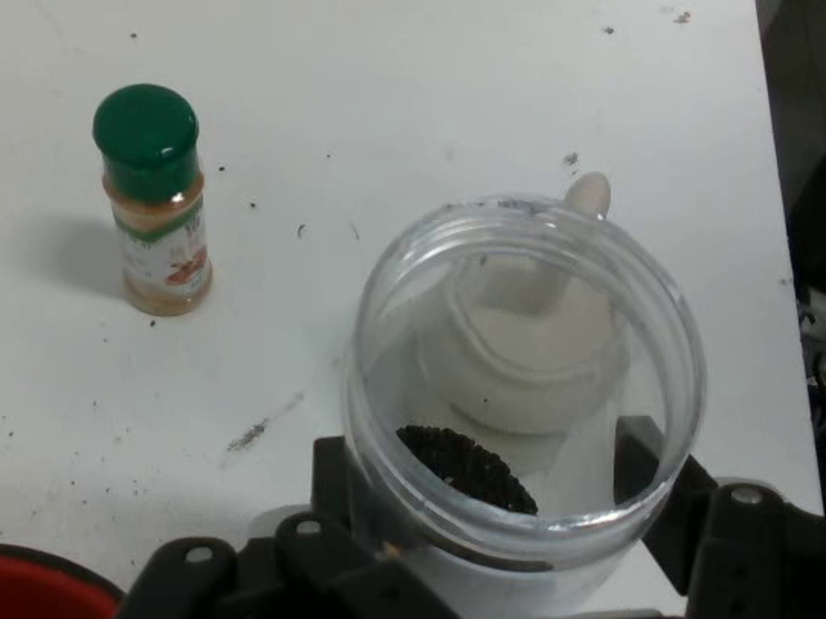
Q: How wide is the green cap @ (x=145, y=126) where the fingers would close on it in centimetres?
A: 3.3
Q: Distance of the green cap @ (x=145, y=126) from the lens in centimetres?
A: 32.1
